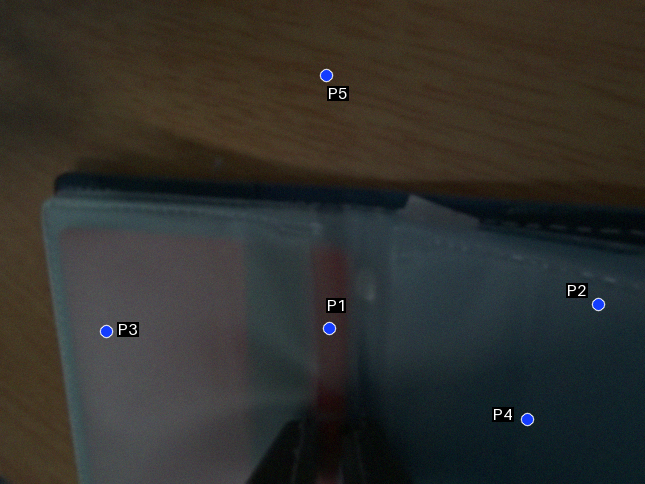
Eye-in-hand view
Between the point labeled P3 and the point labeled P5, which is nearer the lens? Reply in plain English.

In the depth comparison of the point labeled P5 and the point labeled P3, the closer one is the point labeled P5.

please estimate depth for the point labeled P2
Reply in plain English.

The depth of the point labeled P2 is 2.5 inches.

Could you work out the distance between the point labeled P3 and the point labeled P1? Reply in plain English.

The direct distance between the point labeled P3 and the point labeled P1 works out to 2.0 inches.

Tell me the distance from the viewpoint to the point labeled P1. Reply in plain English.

The photo places the point labeled P1 at a depth of 3.3 inches.

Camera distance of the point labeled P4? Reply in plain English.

The point labeled P4 has a depth from the camera of 2.8 inches.

